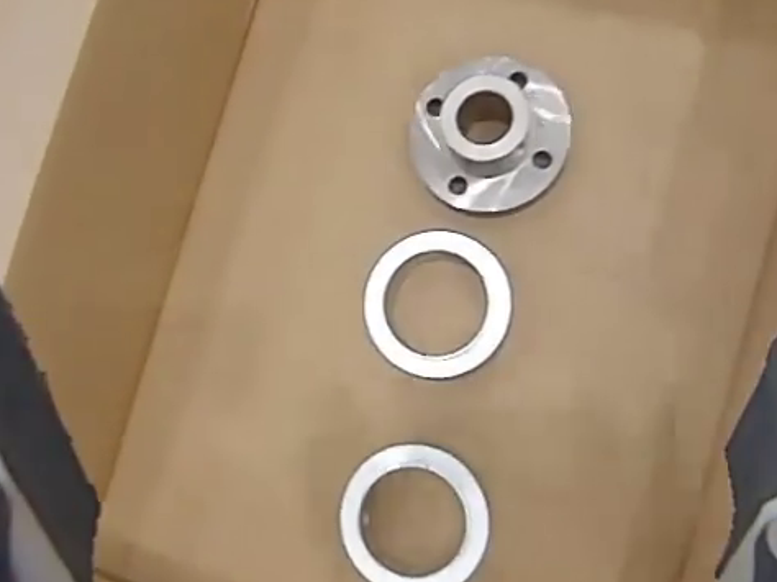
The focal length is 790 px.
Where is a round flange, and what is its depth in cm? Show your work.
Pixel: (489, 136)
Opposite edges: (410, 134), (569, 134)
Apparent size = 569 - 410 = 159 px
Physical size ≈ 5.4 cm
Distance from the camera = focal length × physical size / apparent size = 790 × 5.4 / 159 = 26.8 cm
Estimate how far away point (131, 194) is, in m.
0.276
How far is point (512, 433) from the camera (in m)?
0.263
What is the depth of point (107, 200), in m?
0.269
